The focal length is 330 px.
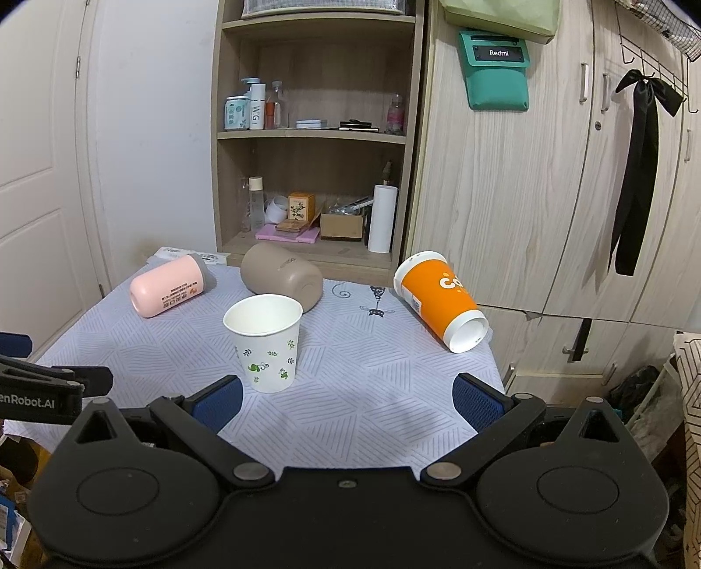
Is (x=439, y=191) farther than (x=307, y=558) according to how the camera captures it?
Yes

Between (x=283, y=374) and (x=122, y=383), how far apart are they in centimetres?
18.8

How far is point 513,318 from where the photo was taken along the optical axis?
0.77 meters

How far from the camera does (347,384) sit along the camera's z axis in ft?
1.10

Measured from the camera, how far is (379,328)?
422 mm

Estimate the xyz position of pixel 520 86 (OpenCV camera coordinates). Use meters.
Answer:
(0.340, -0.426, 0.471)

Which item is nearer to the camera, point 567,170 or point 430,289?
point 430,289

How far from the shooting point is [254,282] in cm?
43.1

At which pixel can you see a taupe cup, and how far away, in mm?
[283,278], 397 mm

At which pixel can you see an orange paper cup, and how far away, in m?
[440,300], 0.391 m

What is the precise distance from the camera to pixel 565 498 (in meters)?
0.04

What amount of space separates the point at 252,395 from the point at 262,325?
72mm

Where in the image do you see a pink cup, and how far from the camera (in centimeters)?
[169,291], 39.2 centimeters

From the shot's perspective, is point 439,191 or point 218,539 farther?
point 439,191

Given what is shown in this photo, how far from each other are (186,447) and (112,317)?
1.460 ft

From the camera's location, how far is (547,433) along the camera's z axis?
0.08 metres

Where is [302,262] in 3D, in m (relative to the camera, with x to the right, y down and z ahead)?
(-0.057, -0.051, 0.408)

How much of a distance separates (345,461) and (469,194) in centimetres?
58.4

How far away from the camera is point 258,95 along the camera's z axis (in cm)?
66.5

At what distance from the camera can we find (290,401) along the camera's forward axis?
30.5cm
